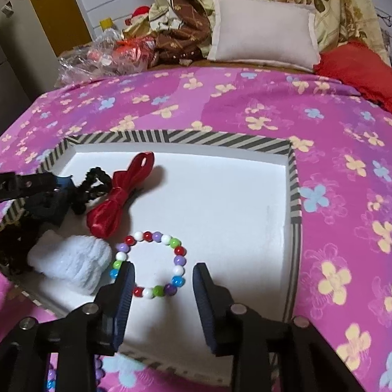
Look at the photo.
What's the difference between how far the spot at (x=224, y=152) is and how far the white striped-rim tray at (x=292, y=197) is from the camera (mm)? Around 70mm, I think.
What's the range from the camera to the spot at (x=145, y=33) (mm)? I'd say 709mm.
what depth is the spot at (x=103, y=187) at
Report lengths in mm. 234mm or so.
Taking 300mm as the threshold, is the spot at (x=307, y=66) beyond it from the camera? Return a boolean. True
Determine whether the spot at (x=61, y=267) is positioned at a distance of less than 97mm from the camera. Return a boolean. False
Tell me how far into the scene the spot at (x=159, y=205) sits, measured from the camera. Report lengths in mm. It's roughly 221mm from the lens.
